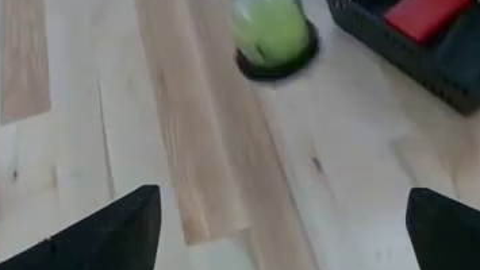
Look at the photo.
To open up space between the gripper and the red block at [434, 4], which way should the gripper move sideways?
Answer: left
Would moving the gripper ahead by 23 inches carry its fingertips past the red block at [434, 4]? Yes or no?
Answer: Yes.
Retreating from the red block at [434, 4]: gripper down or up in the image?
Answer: down
